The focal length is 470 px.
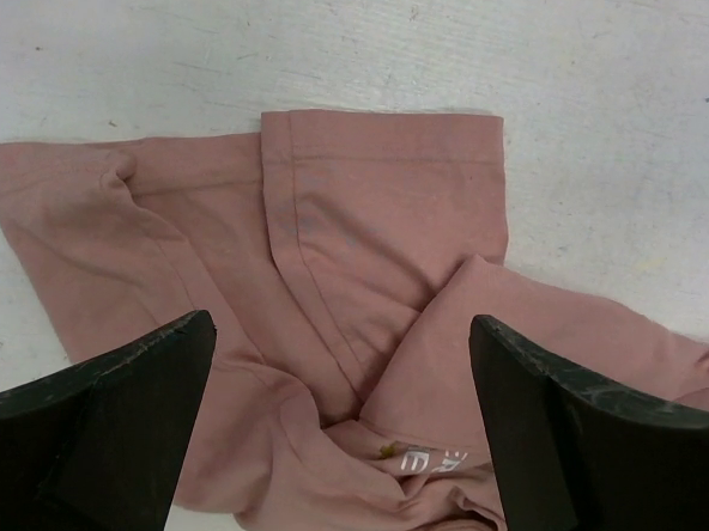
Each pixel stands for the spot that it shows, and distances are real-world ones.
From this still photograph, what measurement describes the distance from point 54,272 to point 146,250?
0.049 metres

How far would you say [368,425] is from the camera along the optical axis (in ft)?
0.864

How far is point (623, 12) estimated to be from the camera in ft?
0.892

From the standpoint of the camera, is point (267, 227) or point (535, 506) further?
point (267, 227)

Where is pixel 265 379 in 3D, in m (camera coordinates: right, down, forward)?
(-0.053, 0.067, 0.276)

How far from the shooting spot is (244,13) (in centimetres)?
24.3

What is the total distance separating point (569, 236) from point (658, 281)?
7.4cm

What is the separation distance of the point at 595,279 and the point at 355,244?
0.159m

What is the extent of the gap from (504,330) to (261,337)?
0.181 m

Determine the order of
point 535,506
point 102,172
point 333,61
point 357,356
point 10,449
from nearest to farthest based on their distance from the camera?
point 10,449
point 535,506
point 102,172
point 333,61
point 357,356

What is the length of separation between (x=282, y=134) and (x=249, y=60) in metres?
0.041

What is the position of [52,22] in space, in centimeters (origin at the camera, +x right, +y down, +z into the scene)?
(-14.9, -12.0, 23.1)

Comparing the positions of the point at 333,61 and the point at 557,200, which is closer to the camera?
the point at 333,61

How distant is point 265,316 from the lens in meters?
0.273

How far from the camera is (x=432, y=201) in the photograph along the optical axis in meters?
0.274

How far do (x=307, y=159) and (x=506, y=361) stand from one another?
0.179m

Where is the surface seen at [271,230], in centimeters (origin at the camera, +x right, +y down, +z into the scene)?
(-4.6, -2.0, 26.4)

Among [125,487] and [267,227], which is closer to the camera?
[125,487]

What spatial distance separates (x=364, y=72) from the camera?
0.843 feet

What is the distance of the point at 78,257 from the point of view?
0.249m

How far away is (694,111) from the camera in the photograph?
0.290 metres

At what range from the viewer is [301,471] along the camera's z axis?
0.766ft

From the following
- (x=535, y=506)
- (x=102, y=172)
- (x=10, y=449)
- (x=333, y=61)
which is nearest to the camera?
(x=10, y=449)
